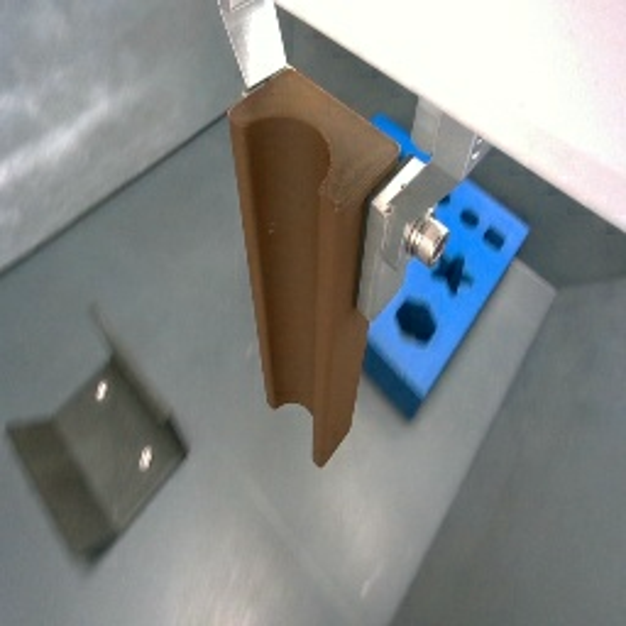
deeper object, point 40,553 vs point 55,165 ... point 55,165
point 147,133 depth ... 53 centimeters
proximity winner point 18,160 vs point 15,431 ... point 15,431
point 358,548 camera distance ... 34 centimeters
Euclidean point 15,431–point 40,553 ... 8 centimeters
Euclidean distance point 512,553 to point 55,165 ... 58 centimeters
point 512,553 distance from lens ... 29 centimeters
